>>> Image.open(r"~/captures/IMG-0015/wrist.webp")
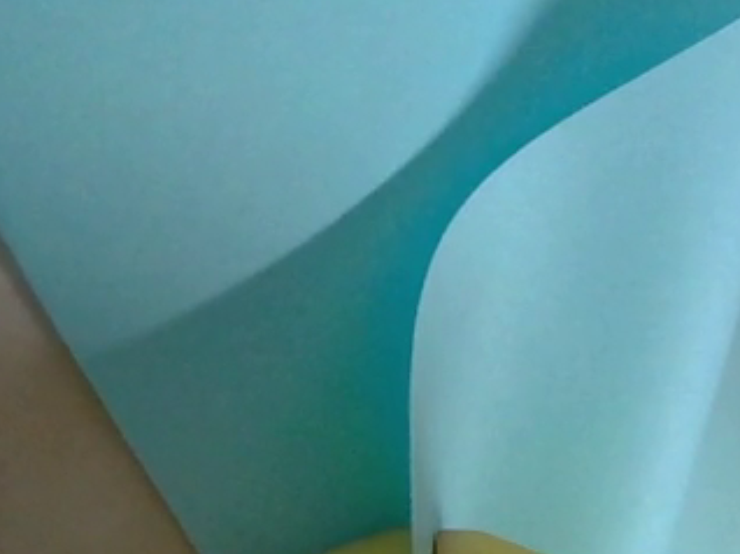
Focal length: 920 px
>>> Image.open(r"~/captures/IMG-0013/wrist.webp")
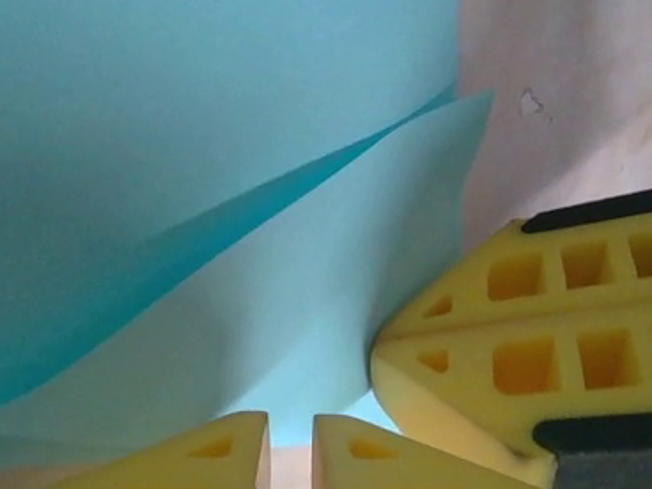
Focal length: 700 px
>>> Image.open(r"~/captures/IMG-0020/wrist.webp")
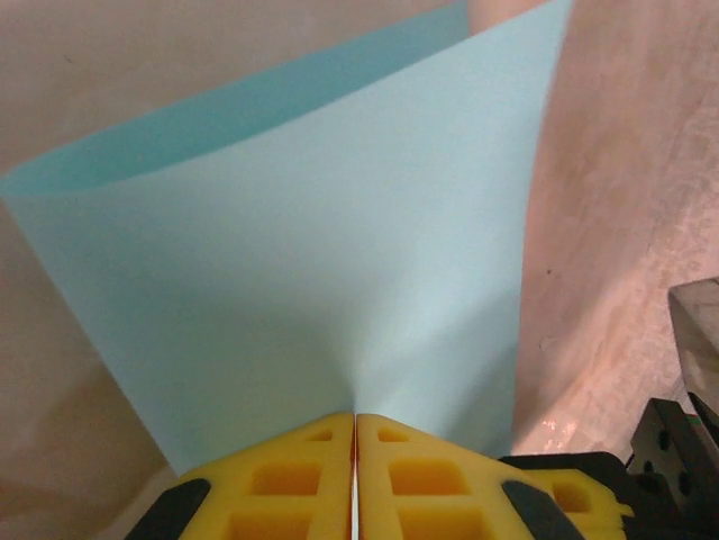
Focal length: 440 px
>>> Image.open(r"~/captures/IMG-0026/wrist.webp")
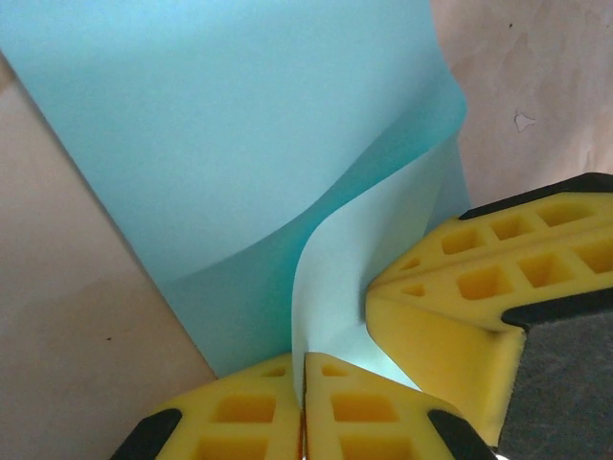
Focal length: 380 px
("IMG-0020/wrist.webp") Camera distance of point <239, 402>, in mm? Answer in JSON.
{"answer_mm": 80}

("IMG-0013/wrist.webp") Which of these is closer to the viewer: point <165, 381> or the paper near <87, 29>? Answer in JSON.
{"answer": "paper near <87, 29>"}

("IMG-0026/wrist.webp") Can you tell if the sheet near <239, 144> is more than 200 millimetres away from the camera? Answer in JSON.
{"answer": false}

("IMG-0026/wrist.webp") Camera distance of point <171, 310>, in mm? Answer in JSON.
{"answer_mm": 73}

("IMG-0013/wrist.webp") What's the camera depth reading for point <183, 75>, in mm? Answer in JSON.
{"answer_mm": 77}

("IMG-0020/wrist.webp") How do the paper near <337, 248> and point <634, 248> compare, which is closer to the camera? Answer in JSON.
{"answer": "paper near <337, 248>"}

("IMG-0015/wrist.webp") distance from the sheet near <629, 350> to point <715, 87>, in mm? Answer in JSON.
{"answer_mm": 33}

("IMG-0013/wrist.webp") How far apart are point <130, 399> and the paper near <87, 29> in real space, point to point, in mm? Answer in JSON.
{"answer_mm": 46}

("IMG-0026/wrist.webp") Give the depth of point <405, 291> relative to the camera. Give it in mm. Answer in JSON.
{"answer_mm": 92}

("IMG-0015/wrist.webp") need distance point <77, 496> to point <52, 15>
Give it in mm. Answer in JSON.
{"answer_mm": 37}

